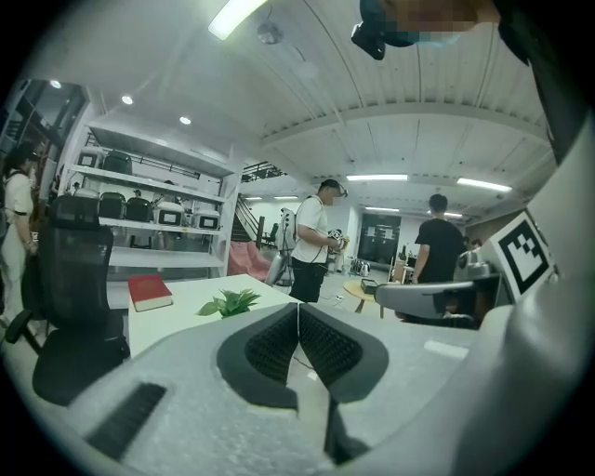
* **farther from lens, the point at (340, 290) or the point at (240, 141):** The point at (340, 290)
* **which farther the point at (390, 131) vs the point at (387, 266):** The point at (387, 266)
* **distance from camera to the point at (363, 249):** 17.2 feet
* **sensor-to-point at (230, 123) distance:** 6.3 feet
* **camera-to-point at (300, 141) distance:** 8.1 feet
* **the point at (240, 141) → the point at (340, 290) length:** 12.4 feet
